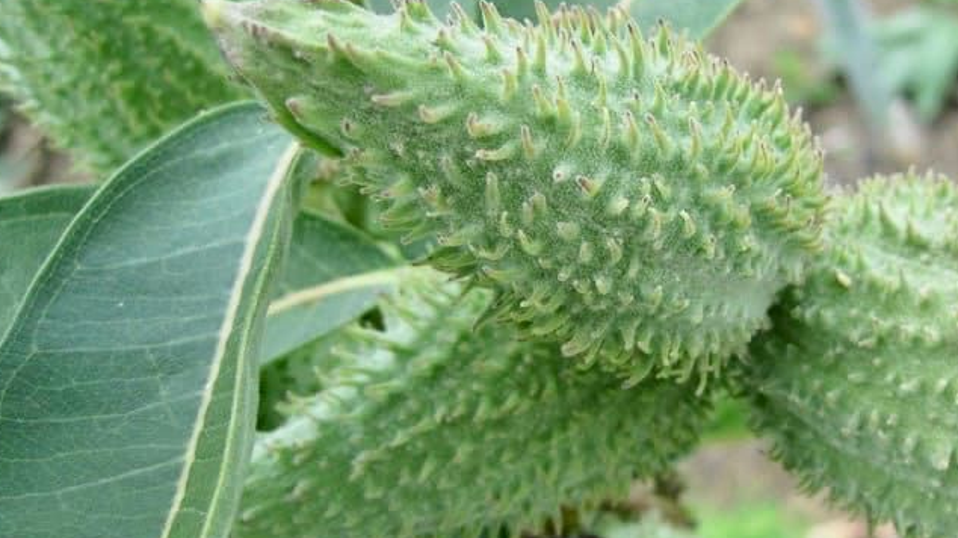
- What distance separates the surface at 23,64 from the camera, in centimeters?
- Roughly 33.9 cm from the viewpoint.
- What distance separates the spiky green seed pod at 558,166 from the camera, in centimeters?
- Roughly 26.7 cm from the viewpoint.
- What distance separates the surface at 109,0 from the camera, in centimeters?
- Roughly 33.3 cm from the viewpoint.
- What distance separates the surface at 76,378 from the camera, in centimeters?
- Roughly 28.4 cm from the viewpoint.
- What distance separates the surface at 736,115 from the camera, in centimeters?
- Roughly 28.7 cm from the viewpoint.
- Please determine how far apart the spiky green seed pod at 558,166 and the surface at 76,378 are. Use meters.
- The distance is about 0.070 m.
